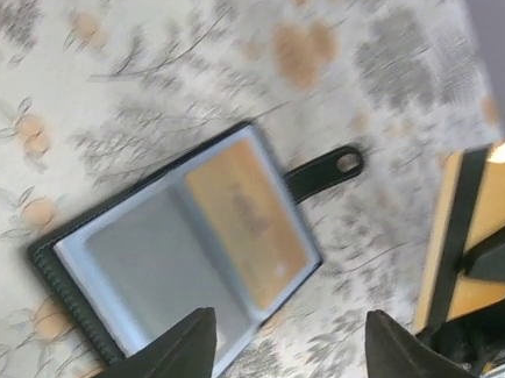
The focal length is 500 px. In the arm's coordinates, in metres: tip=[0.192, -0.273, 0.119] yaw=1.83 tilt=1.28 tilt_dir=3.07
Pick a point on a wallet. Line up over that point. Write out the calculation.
Wallet: at (198, 240)
Going straight down, the gripper lands at: (112, 340)
Offset right in the image ≈ 0.033 m
Offset up in the image ≈ 0.051 m
Image right, in the arm's axes = (cos(yaw), sin(yaw)) = (cos(1.83), sin(1.83)) = (-0.256, 0.967)
Image up, in the arm's axes = (-sin(yaw), cos(yaw)) = (-0.967, -0.256)
Move = offset right × image right + offset up × image up = 0.033 × (-0.256, 0.967) + 0.051 × (-0.967, -0.256) = (-0.058, 0.019) m
New position = tip + move = (0.192, -0.273) + (-0.058, 0.019) = (0.134, -0.254) m
Distance to move = √((-0.058)² + 0.019²) = 0.061 m
Lined up before the move (within 0.02 m)? 0.061 ≥ 0.02, so no
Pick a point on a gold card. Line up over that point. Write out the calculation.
Gold card: at (232, 187)
Going straight down, the gripper lands at: (112, 340)
Offset right in the image ≈ 0.052 m
Offset up in the image ≈ 0.084 m
Image right, in the arm's axes = (cos(yaw), sin(yaw)) = (cos(1.83), sin(1.83)) = (-0.256, 0.967)
Image up, in the arm's axes = (-sin(yaw), cos(yaw)) = (-0.967, -0.256)
Move = offset right × image right + offset up × image up = 0.052 × (-0.256, 0.967) + 0.084 × (-0.967, -0.256) = (-0.095, 0.029) m
New position = tip + move = (0.192, -0.273) + (-0.095, 0.029) = (0.097, -0.244) m
Distance to move = √((-0.095)² + 0.029²) = 0.099 m
Lined up before the move (within 0.02 m)? 0.099 ≥ 0.02, so no
